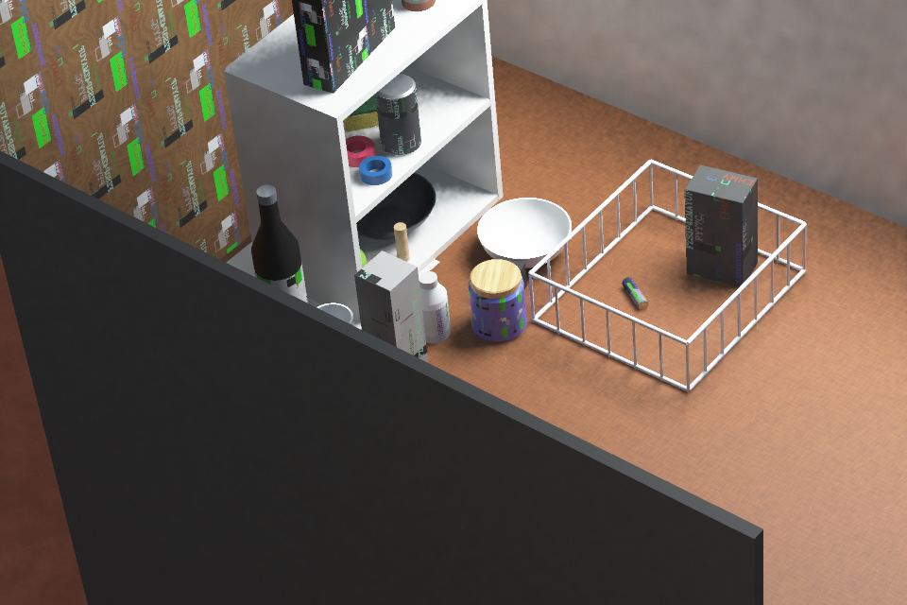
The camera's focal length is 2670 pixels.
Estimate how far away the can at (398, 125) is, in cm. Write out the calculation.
Real span ~ 13.0 cm
Edge pixels: (394, 77), (402, 155)
Span in pixels = sqrt((402 - 394)**2 + (155 - 77)**2) = 78 px
Distance from the camera = focal length * real span / span in pixels = 2670 * 13.0 / 78 = 445.0 cm
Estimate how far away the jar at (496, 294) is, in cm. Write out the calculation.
Real span ~ 13.0 cm
Edge pixels: (493, 259), (501, 340)
Span in pixels = sqrt((501 - 493)**2 + (340 - 259)**2) = 81 px
Distance from the camera = focal length * real span / span in pixels = 2670 * 13.0 / 81 = 428.5 cm
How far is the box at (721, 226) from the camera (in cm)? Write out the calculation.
Real span ~ 19.1 cm
Edge pixels: (721, 170), (721, 282)
Span in pixels = 282 - 170 = 112 px
Distance from the camera = focal length * real span / span in pixels = 2670 * 19.1 / 112 = 455.3 cm
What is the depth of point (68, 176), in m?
4.608
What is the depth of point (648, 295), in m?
4.333
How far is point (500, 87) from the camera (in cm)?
478.1
